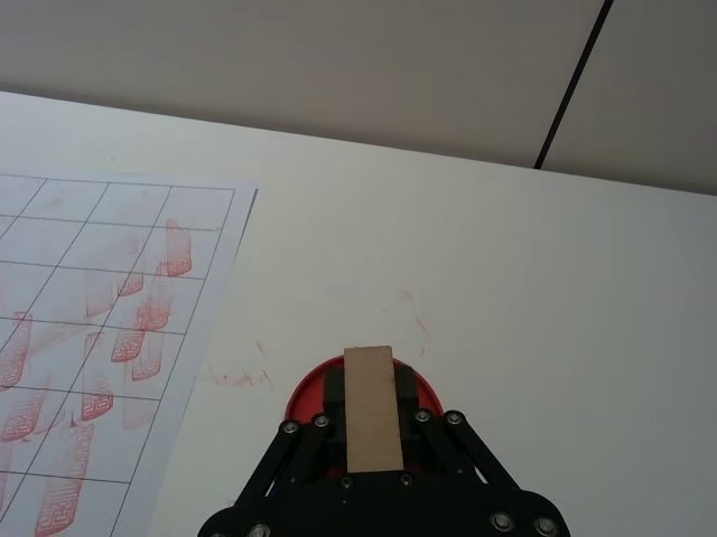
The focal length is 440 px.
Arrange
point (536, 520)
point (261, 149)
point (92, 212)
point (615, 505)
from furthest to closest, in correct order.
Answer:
point (261, 149) > point (92, 212) > point (615, 505) > point (536, 520)

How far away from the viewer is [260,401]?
7.95 inches

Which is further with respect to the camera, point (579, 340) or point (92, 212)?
point (92, 212)

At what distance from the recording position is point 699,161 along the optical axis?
0.303m

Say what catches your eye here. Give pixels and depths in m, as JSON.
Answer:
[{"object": "stamp", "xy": [372, 430], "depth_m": 0.140}]

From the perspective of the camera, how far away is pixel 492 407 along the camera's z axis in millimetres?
206

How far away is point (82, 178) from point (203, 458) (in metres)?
0.196

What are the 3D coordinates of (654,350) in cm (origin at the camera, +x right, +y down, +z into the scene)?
(15.6, 4.4, 23.1)

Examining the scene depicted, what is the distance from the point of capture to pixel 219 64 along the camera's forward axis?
30.0 centimetres

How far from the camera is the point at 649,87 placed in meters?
0.275

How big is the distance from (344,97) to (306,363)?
0.189 meters

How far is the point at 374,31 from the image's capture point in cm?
27.4

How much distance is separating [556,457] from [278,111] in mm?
276

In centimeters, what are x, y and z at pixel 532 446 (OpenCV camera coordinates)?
(7.7, 8.0, 19.5)

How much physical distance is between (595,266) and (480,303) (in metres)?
0.080

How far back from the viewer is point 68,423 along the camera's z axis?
18.7 cm

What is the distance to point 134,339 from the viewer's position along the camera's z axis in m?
0.212

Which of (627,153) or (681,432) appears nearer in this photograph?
(681,432)
